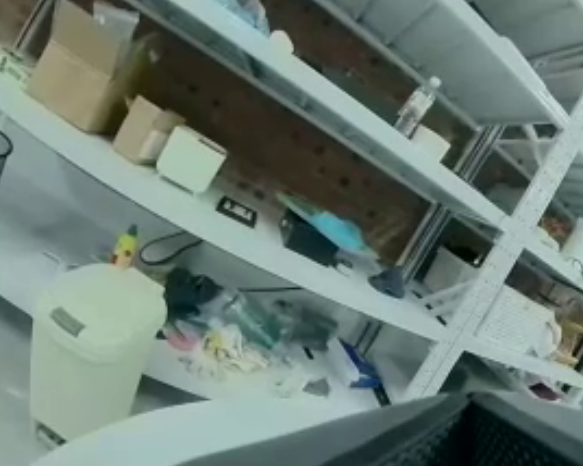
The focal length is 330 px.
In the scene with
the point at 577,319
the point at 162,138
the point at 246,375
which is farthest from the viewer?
the point at 577,319

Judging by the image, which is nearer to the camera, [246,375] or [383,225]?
[246,375]

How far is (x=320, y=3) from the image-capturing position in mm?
1191

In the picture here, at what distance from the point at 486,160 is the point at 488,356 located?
942mm

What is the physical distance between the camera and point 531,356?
1013mm

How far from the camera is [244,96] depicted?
1337 mm

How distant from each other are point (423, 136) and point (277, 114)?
2.320 ft

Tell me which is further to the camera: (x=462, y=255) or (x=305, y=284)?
(x=462, y=255)

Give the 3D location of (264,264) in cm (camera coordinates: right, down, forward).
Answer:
(-6.6, 7.5, 84.8)

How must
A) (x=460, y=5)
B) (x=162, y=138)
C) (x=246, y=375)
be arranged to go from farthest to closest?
(x=246, y=375), (x=162, y=138), (x=460, y=5)

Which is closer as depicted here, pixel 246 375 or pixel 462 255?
pixel 246 375

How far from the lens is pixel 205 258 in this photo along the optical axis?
1389 millimetres

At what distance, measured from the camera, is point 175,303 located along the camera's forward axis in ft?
3.673

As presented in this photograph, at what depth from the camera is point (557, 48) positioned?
0.941 meters

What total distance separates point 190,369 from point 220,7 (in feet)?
2.920

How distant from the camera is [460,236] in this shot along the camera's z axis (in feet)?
4.819

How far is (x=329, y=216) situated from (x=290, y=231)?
117 mm

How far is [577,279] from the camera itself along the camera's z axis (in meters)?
0.903

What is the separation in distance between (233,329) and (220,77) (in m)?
0.927

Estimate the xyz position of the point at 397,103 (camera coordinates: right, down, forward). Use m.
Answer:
(0.419, -0.570, 1.336)

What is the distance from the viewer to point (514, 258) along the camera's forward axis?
0.875 meters

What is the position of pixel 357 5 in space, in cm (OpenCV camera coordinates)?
(17.3, -84.4, 109.2)

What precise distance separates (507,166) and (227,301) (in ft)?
4.627
